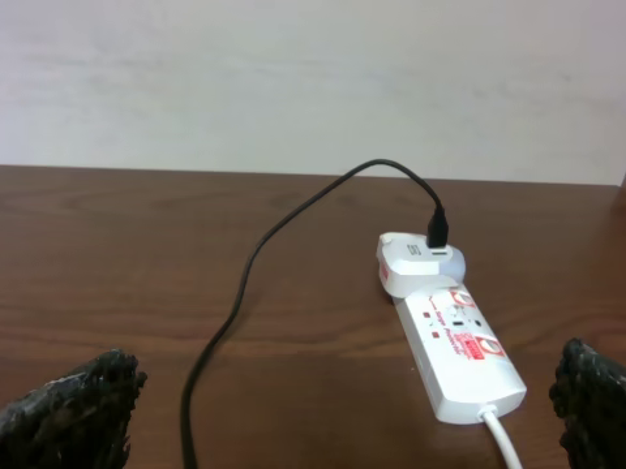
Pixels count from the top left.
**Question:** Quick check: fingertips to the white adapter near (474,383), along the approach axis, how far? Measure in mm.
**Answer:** 140

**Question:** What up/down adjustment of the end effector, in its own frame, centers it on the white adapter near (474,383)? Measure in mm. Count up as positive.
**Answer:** -135

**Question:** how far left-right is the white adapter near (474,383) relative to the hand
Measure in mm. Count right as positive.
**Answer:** 91

